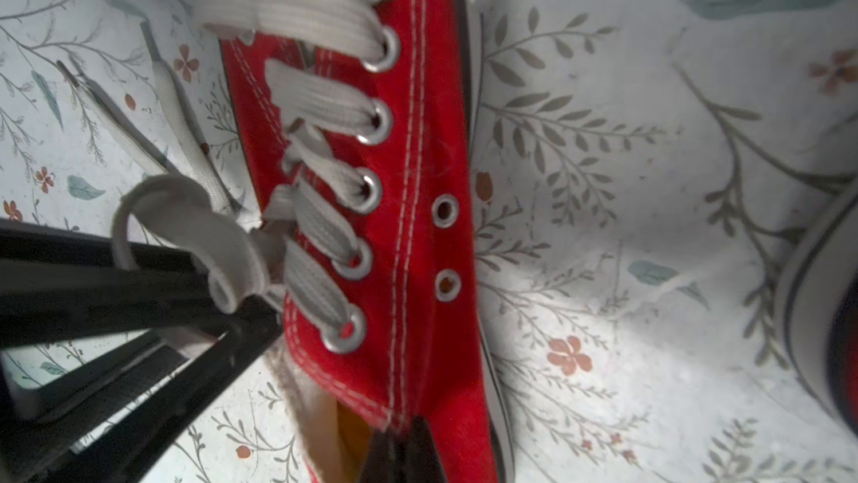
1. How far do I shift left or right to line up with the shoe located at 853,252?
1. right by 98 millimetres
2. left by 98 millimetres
1
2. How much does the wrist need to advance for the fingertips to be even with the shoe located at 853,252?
12 millimetres
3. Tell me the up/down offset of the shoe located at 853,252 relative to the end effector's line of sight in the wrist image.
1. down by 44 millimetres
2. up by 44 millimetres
2
